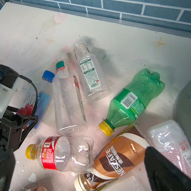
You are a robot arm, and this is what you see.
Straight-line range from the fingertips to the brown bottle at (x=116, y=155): 17.7 centimeters.
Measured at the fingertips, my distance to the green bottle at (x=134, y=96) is 20.6 centimeters.
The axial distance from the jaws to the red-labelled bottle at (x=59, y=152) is 10.5 centimeters.
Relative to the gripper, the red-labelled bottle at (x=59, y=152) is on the left.
